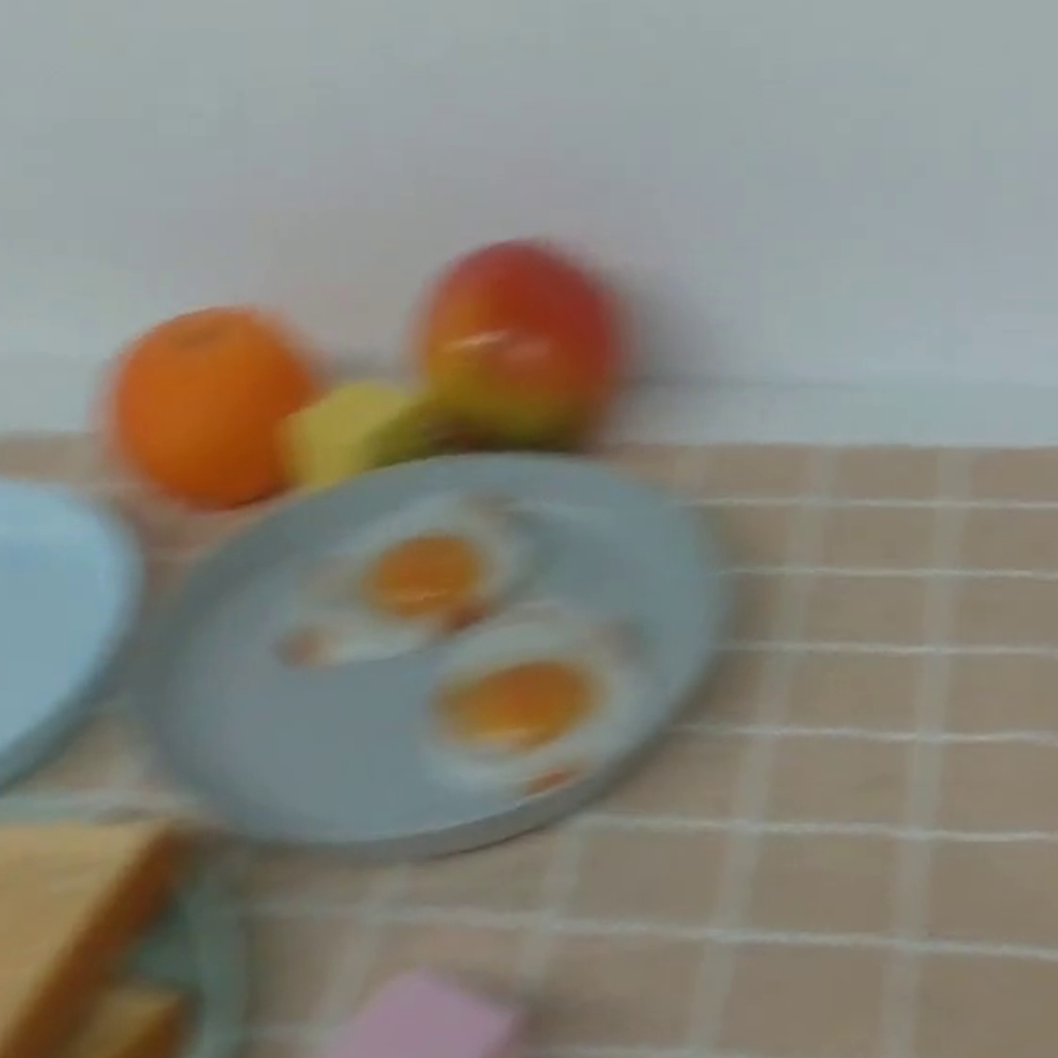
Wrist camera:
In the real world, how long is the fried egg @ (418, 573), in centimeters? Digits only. 8.8
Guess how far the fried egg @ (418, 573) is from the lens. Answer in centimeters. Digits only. 56.9
